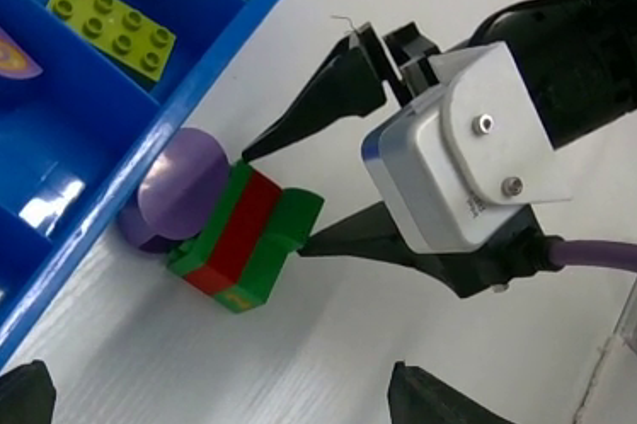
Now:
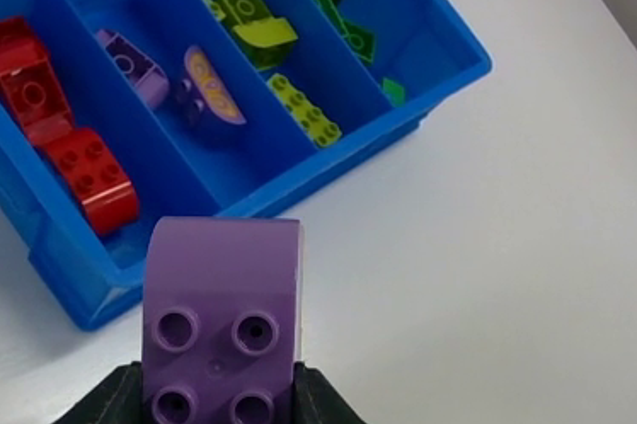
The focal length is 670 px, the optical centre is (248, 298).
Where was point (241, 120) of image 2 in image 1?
[34, 70]
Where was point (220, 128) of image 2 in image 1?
[8, 87]
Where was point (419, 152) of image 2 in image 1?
[277, 20]
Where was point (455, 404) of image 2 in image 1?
[375, 333]
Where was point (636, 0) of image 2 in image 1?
out of view
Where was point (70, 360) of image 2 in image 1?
out of view
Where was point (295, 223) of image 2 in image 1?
moved
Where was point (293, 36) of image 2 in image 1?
out of view
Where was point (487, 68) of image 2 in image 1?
out of view
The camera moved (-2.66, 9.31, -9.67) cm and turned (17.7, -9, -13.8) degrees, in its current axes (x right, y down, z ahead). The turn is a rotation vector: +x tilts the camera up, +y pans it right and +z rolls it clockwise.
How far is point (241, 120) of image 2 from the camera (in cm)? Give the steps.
Same point in image 1: (34, 70)
Lens distortion: small
Without the rotation = (34, 70) rotated by (-17.7, 9, 13.8) degrees = (185, 259)
Disparity in y = 259 − 120 = 139 px
Pixels from centre = 259 − 298 = -39 px
Depth = (focal length × move down − pixels from centre × move ahead) / disparity = (670 × 9.31 − (-39) × (-9.67)) / 139 = (6237.7 − 377.13) / 139 = 5860.57 / 139 = 42.2 cm
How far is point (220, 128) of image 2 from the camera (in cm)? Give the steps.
Same point in image 1: (8, 87)
Lens distortion: small
Without the rotation = (8, 87) rotated by (-17.7, 9, 13.8) degrees = (158, 269)
Disparity in y = 269 − 128 = 141 px
Pixels from centre = 269 − 298 = -29 px
Depth = (focal length × move down − pixels from centre × move ahead) / disparity = (670 × 9.31 − (-29) × (-9.67)) / 141 = (6237.7 − 280.43) / 141 = 5957.27 / 141 = 42.3 cm
